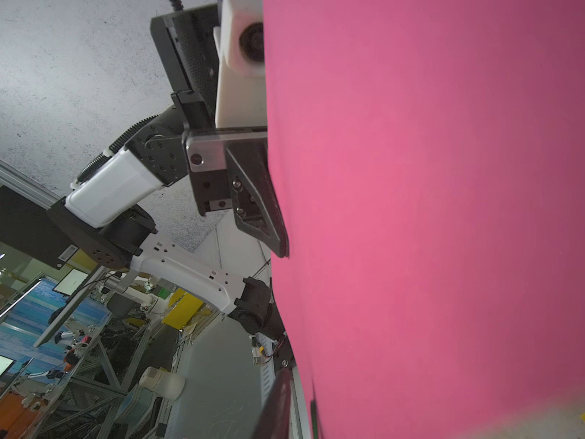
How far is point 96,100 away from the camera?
1.929 ft

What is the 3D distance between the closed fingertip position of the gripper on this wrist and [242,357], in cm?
59.4

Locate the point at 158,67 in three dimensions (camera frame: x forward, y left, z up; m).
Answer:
(0.576, 0.289, 0.307)

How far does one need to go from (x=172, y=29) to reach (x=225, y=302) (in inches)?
15.46

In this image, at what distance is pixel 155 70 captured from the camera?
22.73 inches

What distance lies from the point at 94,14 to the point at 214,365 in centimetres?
78.5

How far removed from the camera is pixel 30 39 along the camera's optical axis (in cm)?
53.5

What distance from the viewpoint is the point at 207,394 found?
0.620 metres

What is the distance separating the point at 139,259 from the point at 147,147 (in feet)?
0.750

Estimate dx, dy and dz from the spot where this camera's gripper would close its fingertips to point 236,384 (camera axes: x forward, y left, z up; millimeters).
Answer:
(471, 135, -303)

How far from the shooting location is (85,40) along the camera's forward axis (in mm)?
545

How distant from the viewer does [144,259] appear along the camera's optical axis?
42.8 cm

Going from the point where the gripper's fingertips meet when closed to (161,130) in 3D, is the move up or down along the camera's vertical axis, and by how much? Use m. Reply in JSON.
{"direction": "up", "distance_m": 0.136}

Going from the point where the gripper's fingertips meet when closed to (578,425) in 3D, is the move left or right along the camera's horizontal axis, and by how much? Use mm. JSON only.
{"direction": "right", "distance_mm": 242}

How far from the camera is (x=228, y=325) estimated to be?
748 millimetres

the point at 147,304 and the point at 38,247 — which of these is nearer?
the point at 38,247

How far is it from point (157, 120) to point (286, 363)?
0.435 metres

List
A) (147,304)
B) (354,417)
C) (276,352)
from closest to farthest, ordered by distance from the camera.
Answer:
1. (354,417)
2. (276,352)
3. (147,304)

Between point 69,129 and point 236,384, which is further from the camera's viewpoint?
point 69,129

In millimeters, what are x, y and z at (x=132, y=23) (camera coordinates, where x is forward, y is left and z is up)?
(543, 321, 367)

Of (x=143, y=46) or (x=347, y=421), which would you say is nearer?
(x=347, y=421)

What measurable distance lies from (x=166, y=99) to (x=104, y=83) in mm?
121

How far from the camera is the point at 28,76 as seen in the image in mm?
557

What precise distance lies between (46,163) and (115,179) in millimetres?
484

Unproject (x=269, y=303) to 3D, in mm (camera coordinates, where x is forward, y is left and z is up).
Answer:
(533, 49, -173)

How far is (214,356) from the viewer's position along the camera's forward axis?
0.707 metres

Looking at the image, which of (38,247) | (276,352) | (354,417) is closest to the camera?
(354,417)
